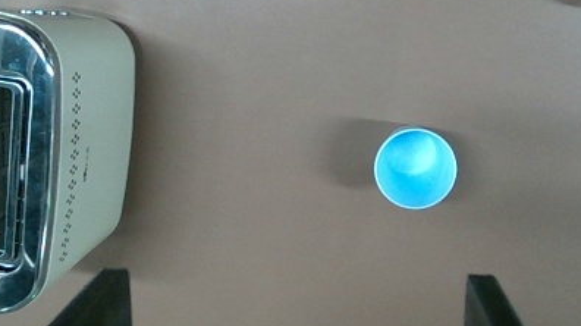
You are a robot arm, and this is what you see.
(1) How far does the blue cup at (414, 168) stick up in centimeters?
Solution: Roughly 6.3 centimeters.
